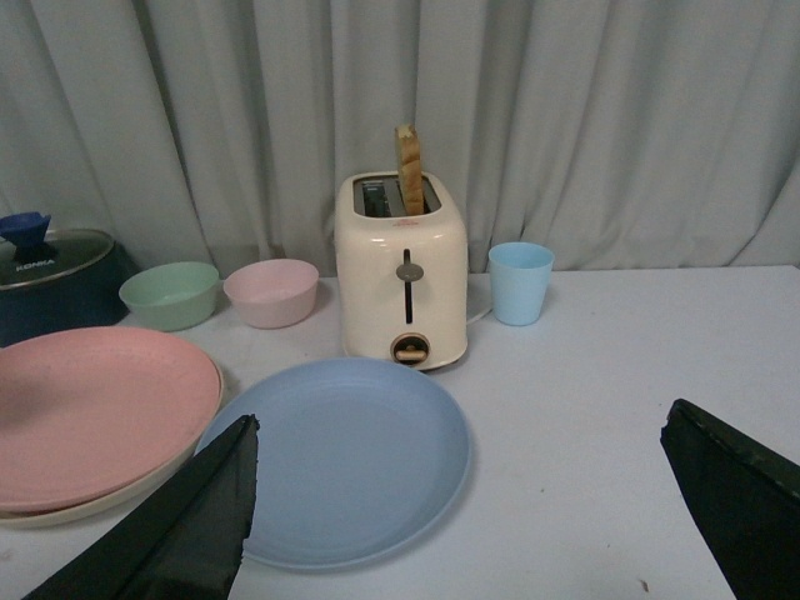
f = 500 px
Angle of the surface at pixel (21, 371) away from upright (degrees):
50
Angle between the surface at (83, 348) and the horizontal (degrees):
43
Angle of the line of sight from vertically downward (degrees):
59
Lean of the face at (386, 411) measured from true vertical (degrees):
87
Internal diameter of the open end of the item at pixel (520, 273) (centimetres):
7.4
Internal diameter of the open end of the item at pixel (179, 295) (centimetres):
10.5
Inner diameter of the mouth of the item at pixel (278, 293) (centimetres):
10.7
